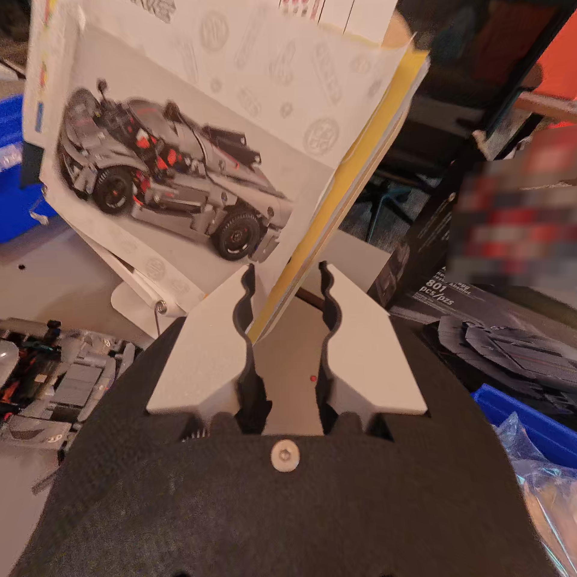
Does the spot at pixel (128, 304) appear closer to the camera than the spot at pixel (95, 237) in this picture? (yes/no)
no
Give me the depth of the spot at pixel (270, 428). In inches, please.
12.0
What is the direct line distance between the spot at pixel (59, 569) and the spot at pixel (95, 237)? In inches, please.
8.9
